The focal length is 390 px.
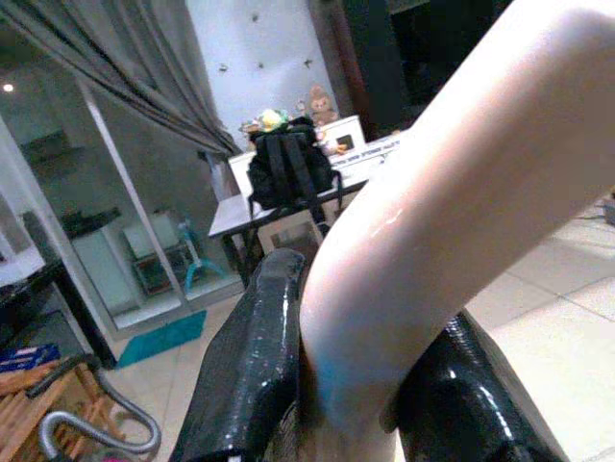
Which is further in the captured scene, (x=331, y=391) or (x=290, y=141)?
(x=290, y=141)

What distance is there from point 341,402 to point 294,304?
0.058 feet

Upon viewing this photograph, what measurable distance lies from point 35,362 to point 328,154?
50.28 inches

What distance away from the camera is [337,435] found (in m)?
0.07

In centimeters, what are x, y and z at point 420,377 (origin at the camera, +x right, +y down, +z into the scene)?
(1.8, 2.4, 6.2)

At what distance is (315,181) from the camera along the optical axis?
4.065 feet

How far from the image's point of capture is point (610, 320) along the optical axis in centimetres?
120.3

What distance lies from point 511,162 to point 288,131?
117.5cm

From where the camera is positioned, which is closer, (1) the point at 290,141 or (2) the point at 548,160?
(2) the point at 548,160

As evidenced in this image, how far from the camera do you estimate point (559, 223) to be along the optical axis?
0.07 metres

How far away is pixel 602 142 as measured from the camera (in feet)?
0.19

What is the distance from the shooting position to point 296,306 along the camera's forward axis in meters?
0.07

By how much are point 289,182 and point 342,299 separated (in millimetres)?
1159

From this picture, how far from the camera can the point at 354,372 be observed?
6.1 centimetres

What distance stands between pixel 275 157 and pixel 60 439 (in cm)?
105.6

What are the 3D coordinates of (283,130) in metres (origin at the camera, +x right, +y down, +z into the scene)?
(-0.066, -0.295, 1.206)

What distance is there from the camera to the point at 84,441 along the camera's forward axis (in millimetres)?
1196

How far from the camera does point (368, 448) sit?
7.0 cm

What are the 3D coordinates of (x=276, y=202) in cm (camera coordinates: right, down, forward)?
(-9.5, -7.7, 127.2)
